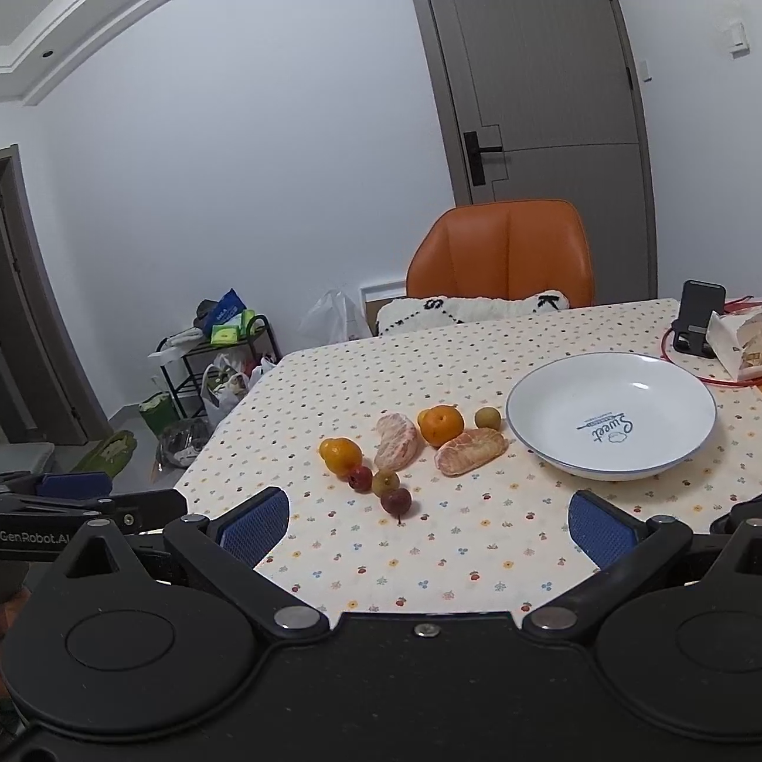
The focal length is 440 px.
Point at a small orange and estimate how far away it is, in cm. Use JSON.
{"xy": [441, 424], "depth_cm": 42.9}
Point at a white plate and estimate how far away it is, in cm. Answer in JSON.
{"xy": [607, 416], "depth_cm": 42.5}
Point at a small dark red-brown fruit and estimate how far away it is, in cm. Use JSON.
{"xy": [360, 477], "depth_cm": 40.2}
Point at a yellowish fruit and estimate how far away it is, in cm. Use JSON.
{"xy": [487, 419], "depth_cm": 44.6}
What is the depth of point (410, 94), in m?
1.54
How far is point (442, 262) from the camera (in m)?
1.05
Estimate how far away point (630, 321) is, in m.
0.62
